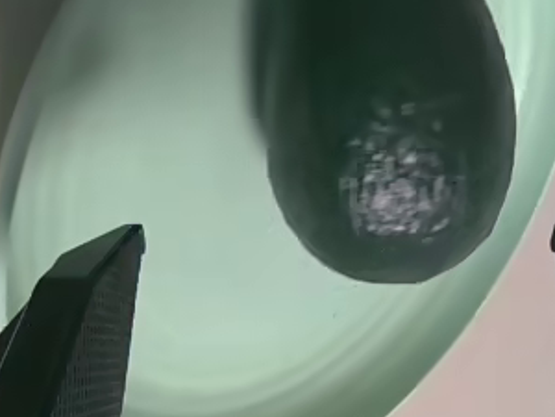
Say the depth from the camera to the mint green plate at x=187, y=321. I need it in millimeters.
190 millimeters
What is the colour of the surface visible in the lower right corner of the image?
Pale pink
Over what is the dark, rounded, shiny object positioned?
A pale green dish
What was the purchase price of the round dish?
The photo does not show what the dish cost.
